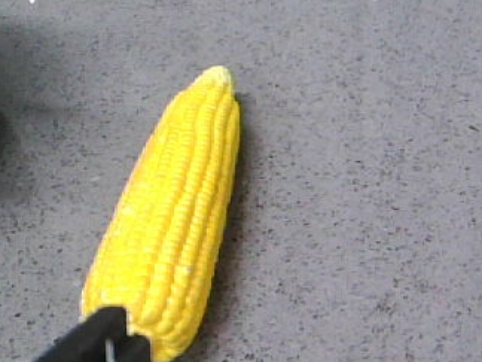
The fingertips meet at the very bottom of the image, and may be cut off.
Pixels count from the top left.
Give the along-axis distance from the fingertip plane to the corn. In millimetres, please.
163
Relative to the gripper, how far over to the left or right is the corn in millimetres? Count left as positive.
77
